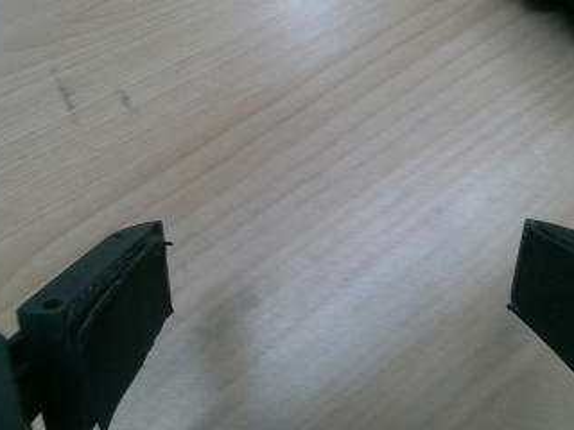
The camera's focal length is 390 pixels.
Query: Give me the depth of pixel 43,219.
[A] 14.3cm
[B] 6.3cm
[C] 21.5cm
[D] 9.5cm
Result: A
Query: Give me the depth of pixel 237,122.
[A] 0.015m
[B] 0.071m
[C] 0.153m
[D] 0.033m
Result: C
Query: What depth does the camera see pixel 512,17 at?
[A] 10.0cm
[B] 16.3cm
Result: B
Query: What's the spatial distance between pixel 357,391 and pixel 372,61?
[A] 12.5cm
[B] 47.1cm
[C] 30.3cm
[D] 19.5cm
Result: A
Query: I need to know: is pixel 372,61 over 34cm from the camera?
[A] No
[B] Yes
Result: A
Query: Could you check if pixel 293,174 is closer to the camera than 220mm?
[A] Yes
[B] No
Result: A
